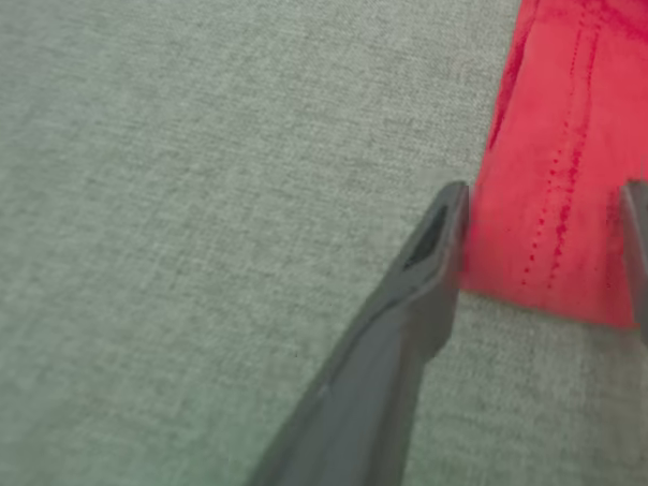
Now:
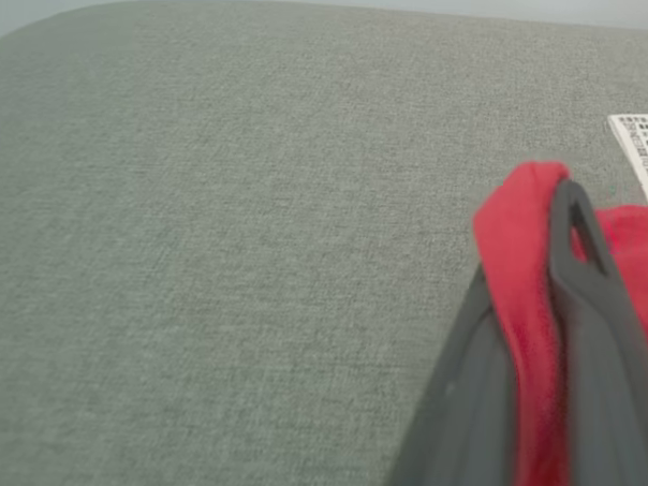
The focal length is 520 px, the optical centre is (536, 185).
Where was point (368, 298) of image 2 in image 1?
[394, 2]
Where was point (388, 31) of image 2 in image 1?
out of view
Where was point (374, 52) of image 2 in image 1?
out of view
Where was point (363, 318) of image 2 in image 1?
[386, 15]
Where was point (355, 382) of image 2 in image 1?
[368, 60]
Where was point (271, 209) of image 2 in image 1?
out of view
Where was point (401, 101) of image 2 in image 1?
out of view
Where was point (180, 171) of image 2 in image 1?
out of view
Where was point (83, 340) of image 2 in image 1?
out of view
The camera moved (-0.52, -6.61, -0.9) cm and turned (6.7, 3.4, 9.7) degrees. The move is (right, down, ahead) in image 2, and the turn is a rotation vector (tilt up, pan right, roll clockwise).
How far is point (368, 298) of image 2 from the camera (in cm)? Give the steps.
In image 1: (394, 2)
Lens distortion: small
Corrected for the turn = (394, 2) rotated by (-6.7, -3.4, -9.7) degrees = (342, 93)
Shift in y = 93 - 298 = -205 px
Pixels from centre = 93 - 185 = -92 px
Depth = (focal length * move down - pixels from centre * move ahead) / shift = (520 * (-6.61) - (-92) * (-0.9)) / (-205) = (-3437.2 - 82.8) / (-205) = -3520 / (-205) = 17.2 cm
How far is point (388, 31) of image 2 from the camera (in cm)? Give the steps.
In image 1: out of view, so can't triangulate
Depth by eye: about 32.6 cm
